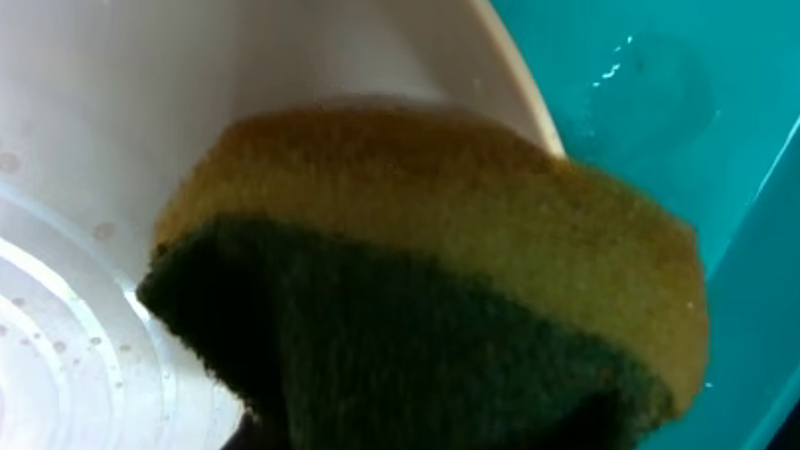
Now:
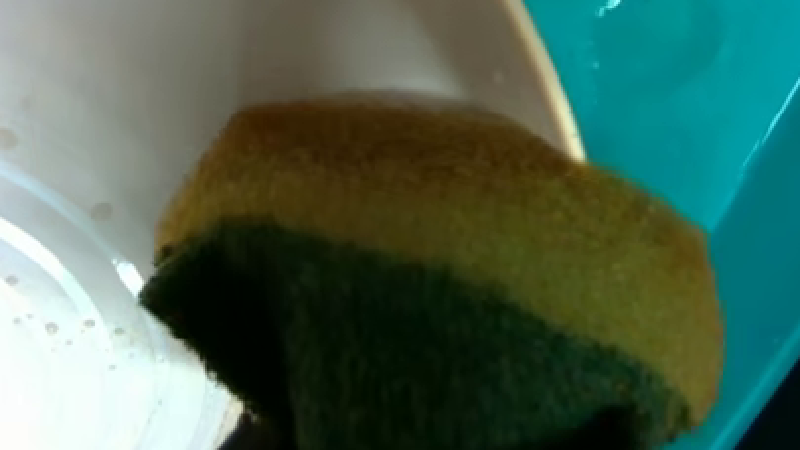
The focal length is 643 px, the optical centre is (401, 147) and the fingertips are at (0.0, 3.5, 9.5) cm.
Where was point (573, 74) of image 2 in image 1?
[572, 140]
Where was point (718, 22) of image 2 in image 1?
[709, 92]
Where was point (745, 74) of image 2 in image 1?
[735, 138]
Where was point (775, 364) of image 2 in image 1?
[768, 416]
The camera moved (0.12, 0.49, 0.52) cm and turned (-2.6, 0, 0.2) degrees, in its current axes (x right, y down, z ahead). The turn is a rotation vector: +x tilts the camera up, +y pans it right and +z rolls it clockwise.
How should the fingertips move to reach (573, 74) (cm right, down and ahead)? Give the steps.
Same point in image 1: (572, 140)
Lens distortion: small
With the camera's turn undone = (572, 140) rotated by (2.6, 0, -0.2) degrees = (572, 110)
Shift in y = 110 - 74 = 36 px
Pixels from centre = 110 - 147 = -37 px
Depth = (focal length · move down - pixels from centre · move ahead) / shift = (643 · 0.49 - (-37) · 0.52) / 36 = (315.07 - (-19.24)) / 36 = 334.31 / 36 = 9.3 cm
Right of the camera = (x - centre x) · depth / focal length = (573 - 401) · 9.3 / 643 = 2.5 cm
Down from the camera = (y - centre y) · depth / focal length = (74 - 147) · 9.3 / 643 = -1.1 cm
From the fingertips = (right, down, depth) - fingertips = (2.5, -1.1, 9.3) - (0.0, 3.5, 9.5) = (2.5, -4.6, -0.2) cm
Is that point where the fingertips would close? no
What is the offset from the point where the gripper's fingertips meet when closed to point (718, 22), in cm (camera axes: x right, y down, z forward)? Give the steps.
Same point in image 1: (709, 92)
Lens distortion: small
With the camera's turn undone = (709, 92) rotated by (2.6, 0, -0.2) degrees = (710, 61)
Shift in y = 61 - 22 = 39 px
Pixels from centre = 61 - 147 = -86 px
Depth = (focal length · move down - pixels from centre · move ahead) / shift = (643 · 0.49 - (-86) · 0.52) / 39 = (315.07 - (-44.72)) / 39 = 359.79 / 39 = 9.2 cm
Right of the camera = (x - centre x) · depth / focal length = (718 - 401) · 9.2 / 643 = 4.5 cm
Down from the camera = (y - centre y) · depth / focal length = (22 - 147) · 9.2 / 643 = -1.8 cm
From the fingertips = (right, down, depth) - fingertips = (4.5, -1.8, 9.2) - (0.0, 3.5, 9.5) = (4.5, -5.3, -0.3) cm
Is that point where the fingertips would close? no
